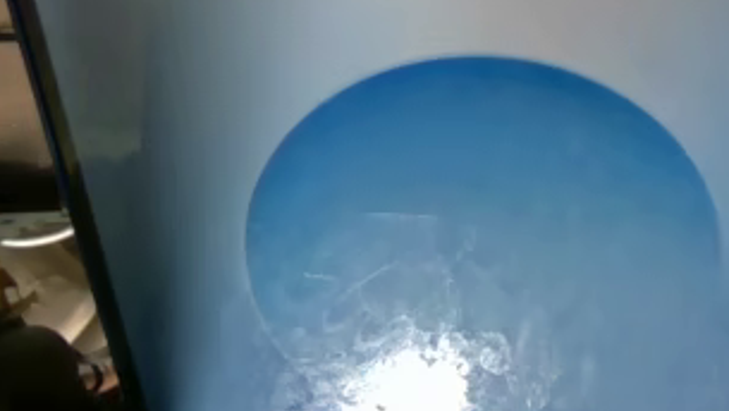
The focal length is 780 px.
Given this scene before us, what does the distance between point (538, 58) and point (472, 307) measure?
0.026 metres

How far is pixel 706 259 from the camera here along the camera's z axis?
0.069m

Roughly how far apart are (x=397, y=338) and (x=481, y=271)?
0.039 ft

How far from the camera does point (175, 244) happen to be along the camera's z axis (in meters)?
0.078

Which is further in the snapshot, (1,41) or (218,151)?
(1,41)

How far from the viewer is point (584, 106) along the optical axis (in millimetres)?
64

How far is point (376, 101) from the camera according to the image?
0.068 metres

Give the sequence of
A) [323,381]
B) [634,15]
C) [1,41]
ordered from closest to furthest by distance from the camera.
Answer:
[634,15] → [323,381] → [1,41]

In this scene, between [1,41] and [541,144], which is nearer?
[541,144]

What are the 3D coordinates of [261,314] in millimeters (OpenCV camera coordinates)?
(-10, 11, 81)

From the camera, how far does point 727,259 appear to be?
0.068 m

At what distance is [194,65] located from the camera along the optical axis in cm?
6.9

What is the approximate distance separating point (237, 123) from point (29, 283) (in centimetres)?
48.3

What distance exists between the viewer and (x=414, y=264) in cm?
7.5

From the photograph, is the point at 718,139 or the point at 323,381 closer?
the point at 718,139

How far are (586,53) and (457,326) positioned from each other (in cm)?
3.0

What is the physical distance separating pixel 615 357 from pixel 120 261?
0.050 metres

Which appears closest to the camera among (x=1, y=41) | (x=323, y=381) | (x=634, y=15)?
(x=634, y=15)

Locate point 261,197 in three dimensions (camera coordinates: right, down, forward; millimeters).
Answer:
(-9, -1, 74)

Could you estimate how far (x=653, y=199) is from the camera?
2.66 inches

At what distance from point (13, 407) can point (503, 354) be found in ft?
1.455

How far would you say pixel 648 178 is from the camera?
6.7 cm

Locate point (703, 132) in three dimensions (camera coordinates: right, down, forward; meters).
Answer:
(0.029, -0.006, 0.063)
